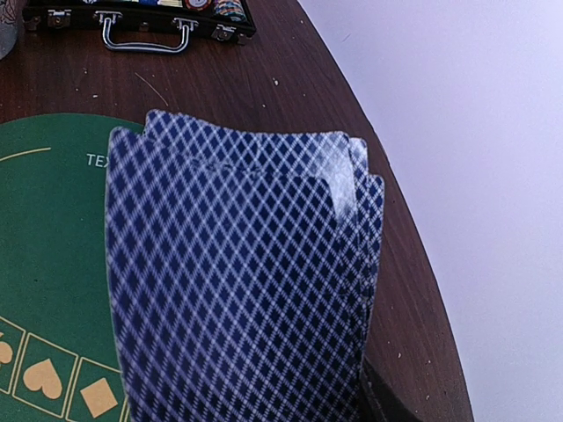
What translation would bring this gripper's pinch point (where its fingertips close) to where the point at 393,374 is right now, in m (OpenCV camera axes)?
(0.143, 0.167, 0.247)

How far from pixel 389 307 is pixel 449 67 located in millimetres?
366

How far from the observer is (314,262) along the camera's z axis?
73 mm

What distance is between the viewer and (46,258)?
6.89 inches

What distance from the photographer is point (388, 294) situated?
1.239 feet

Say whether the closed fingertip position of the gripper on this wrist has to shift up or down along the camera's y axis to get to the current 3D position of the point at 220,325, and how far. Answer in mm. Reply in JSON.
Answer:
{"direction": "up", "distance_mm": 29}

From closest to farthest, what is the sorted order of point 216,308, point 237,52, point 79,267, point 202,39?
point 216,308
point 79,267
point 202,39
point 237,52

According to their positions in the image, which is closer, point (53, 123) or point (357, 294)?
point (357, 294)

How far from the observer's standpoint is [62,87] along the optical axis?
217 mm

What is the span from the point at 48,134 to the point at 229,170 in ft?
0.795

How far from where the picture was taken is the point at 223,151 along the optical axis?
0.221ft

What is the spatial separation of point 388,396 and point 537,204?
16.77 inches

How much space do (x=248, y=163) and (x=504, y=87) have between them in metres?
0.438

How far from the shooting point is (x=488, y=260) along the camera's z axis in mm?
393

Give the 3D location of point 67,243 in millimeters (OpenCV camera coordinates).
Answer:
(-170, 27, 189)

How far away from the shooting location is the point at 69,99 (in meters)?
0.220

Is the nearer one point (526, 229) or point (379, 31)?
point (526, 229)

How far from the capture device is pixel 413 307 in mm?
402

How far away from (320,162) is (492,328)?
1.711 feet

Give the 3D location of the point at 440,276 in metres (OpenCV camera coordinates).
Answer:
(0.268, 0.118, 0.461)

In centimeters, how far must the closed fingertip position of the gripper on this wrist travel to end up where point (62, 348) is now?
18.7

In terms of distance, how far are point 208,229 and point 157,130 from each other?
0.026 metres

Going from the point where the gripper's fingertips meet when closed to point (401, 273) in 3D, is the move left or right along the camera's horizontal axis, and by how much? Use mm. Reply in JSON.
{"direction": "right", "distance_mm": 168}

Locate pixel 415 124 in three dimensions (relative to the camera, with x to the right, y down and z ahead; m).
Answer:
(0.211, -0.136, 0.440)

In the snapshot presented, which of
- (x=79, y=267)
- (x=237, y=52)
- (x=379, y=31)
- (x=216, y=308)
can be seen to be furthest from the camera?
(x=379, y=31)

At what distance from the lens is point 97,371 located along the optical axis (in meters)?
0.170

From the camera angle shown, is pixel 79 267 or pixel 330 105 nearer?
pixel 79 267
